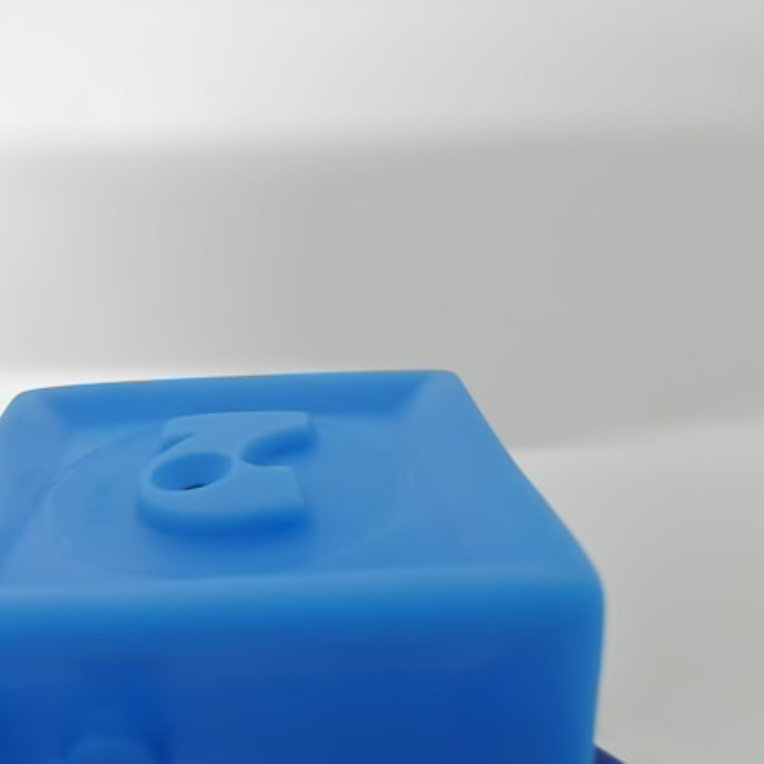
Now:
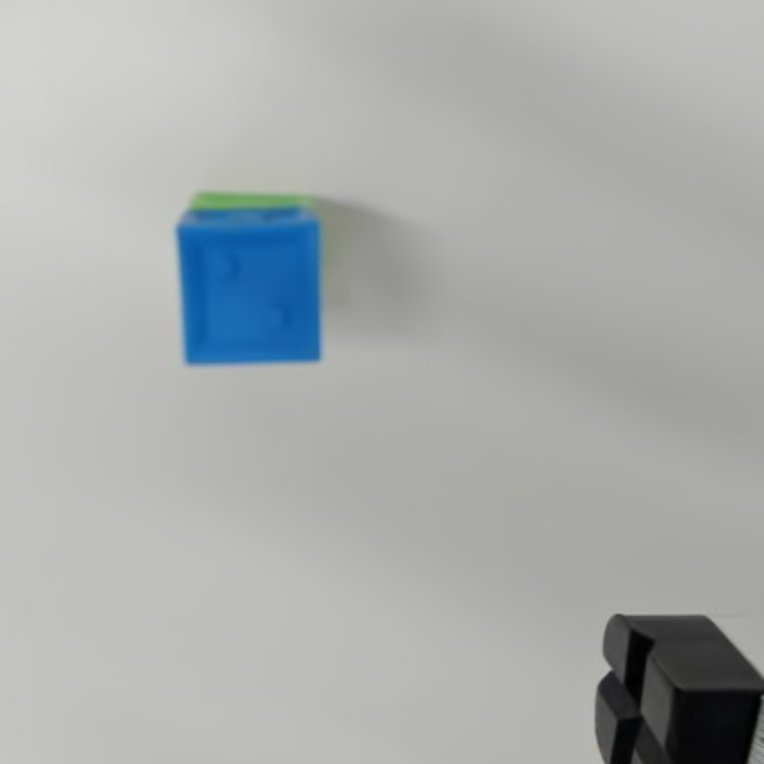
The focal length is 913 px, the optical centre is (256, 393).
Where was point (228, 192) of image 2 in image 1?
out of view
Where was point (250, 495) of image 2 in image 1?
out of view
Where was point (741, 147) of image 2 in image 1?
[738, 92]
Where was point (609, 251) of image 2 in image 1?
[548, 418]
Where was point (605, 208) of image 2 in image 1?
[498, 342]
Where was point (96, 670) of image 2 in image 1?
out of view
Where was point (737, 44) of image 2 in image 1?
out of view
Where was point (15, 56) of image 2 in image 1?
out of view
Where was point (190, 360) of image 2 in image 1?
out of view
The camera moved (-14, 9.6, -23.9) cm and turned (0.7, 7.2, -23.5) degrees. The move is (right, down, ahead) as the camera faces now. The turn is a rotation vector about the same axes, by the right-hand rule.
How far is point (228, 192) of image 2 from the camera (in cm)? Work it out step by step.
Match in image 1: out of view, so can't triangulate
Depth ≈ 43.8 cm
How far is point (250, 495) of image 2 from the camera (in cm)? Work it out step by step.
Match in image 1: out of view, so can't triangulate
Depth ≈ 48.2 cm
